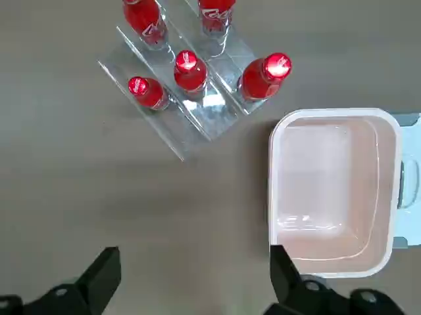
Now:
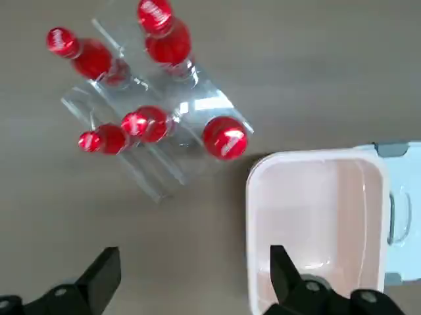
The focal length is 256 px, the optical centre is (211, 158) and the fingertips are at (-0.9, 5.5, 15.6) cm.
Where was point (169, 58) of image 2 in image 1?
[217, 4]
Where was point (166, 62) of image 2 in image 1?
[213, 8]
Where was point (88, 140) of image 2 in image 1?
[137, 84]
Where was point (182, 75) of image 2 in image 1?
[220, 30]
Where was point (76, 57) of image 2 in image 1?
[133, 3]
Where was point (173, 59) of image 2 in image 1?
[220, 5]
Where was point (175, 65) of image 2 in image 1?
[221, 13]
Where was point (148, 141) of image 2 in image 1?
[185, 90]
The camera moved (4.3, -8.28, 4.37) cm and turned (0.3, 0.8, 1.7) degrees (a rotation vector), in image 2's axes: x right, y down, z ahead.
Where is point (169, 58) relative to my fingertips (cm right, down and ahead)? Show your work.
Match in image 1: (217, 4)
Lens distortion: small
Without the rotation = (217, 4) rotated by (-0.3, -0.8, -1.7) degrees = (209, 6)
Disparity in y = 6 - 58 = -52 px
Pixels from centre = 6 - 158 = -152 px
Depth = (focal length * move down - pixels from centre * move ahead) / disparity = (256 * (-8.28) - (-152) * 4.37) / (-52) = (-2119.68 - (-664.24)) / (-52) = -1455.44 / (-52) = 28.0 cm
Right of the camera = (x - centre x) * depth / focal length = (169 - 211) * 28.0 / 256 = -4.6 cm
Down from the camera = (y - centre y) * depth / focal length = (58 - 158) * 28.0 / 256 = -10.9 cm
From the fingertips = (right, down, depth) - fingertips = (-4.6, -10.9, 28.0) - (-0.9, 5.5, 15.6) = (-3.7, -16.4, 12.4) cm
Between the fingers? no
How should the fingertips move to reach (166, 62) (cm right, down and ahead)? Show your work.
Match in image 1: (213, 8)
Lens distortion: small
Without the rotation = (213, 8) rotated by (-0.3, -0.8, -1.7) degrees = (205, 10)
Disparity in y = 10 - 62 = -52 px
Pixels from centre = 10 - 158 = -148 px
Depth = (focal length * move down - pixels from centre * move ahead) / disparity = (256 * (-8.28) - (-148) * 4.37) / (-52) = (-2119.68 - (-646.76)) / (-52) = -1472.92 / (-52) = 28.3 cm
Right of the camera ~ -5.0 cm
Down from the camera ~ -10.8 cm
From the fingertips = (right, down, depth) - fingertips = (-5.0, -10.8, 28.3) - (-0.9, 5.5, 15.6) = (-4.1, -16.3, 12.7) cm
Between the fingers? no
